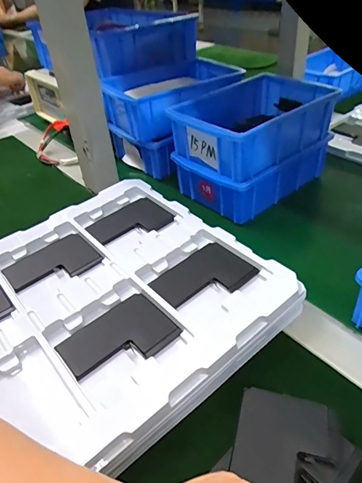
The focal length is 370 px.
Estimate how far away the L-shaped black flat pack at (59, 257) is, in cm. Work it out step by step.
Opposite edges: (11, 286), (91, 246)
Actual size ≈ 9.6 cm
Size in pixels = √((91 - 11)² + (286 - 246)²) = 89 px
Depth = focal length · actual size / size in pixels = 370 · 9.6 / 89 = 39.9 cm
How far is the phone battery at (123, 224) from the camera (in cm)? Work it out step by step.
Opposite edges: (95, 238), (163, 208)
Actual size ≈ 8.9 cm
Size in pixels = √((163 - 95)² + (238 - 208)²) = 74 px
Depth = focal length · actual size / size in pixels = 370 · 8.9 / 74 = 44.5 cm
